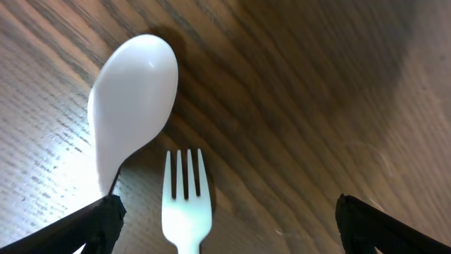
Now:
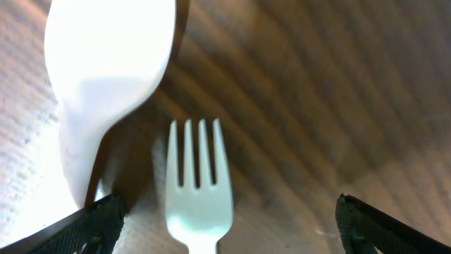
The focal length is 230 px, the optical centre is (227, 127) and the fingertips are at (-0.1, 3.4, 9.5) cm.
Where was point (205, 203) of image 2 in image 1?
[191, 211]
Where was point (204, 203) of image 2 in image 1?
[191, 211]
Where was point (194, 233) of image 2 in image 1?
[182, 235]
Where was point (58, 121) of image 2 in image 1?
[82, 151]
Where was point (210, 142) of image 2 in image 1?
[195, 165]
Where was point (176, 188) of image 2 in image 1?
[170, 199]
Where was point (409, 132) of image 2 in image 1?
[334, 153]
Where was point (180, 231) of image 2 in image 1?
[171, 234]
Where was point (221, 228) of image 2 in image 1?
[203, 231]
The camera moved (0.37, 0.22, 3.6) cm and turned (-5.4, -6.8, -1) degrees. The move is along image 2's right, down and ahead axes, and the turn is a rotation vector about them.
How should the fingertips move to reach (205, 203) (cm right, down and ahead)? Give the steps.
Same point in image 1: (191, 211)
Lens distortion: small
Corrected for the turn = (191, 211) rotated by (5.4, 6.8, 1) degrees = (218, 186)
Parallax in y = 186 - 203 = -17 px
Pixels from centre = 186 - 127 = 59 px
Depth = (focal length * move down - pixels from centre * move ahead) / parallax = (230 * 0.22 - 59 * 3.6) / (-17) = (50.6 - 212.4) / (-17) = -161.8 / (-17) = 9.5 cm
Right of the camera = (x - centre x) * depth / focal length = (205 - 227) * 9.5 / 230 = -0.9 cm
Down from the camera = (y - centre y) * depth / focal length = (203 - 127) * 9.5 / 230 = 3.1 cm
From the fingertips = (right, down, depth) - fingertips = (-0.9, 3.1, 9.5) - (-0.1, 3.4, 9.5) = (-0.8, -0.3, 0.0) cm
Would closing now pinch that exact spot? yes
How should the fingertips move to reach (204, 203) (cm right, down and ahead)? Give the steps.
Same point in image 1: (191, 211)
Lens distortion: small
Corrected for the turn = (191, 211) rotated by (5.4, 6.8, 1) degrees = (218, 186)
Parallax in y = 186 - 203 = -17 px
Pixels from centre = 186 - 127 = 59 px
Depth = (focal length * move down - pixels from centre * move ahead) / parallax = (230 * 0.22 - 59 * 3.6) / (-17) = (50.6 - 212.4) / (-17) = -161.8 / (-17) = 9.5 cm
Right of the camera = (x - centre x) * depth / focal length = (204 - 227) * 9.5 / 230 = -0.9 cm
Down from the camera = (y - centre y) * depth / focal length = (203 - 127) * 9.5 / 230 = 3.1 cm
From the fingertips = (right, down, depth) - fingertips = (-0.9, 3.1, 9.5) - (-0.1, 3.4, 9.5) = (-0.8, -0.3, 0.0) cm
Would closing now pinch that exact spot? yes
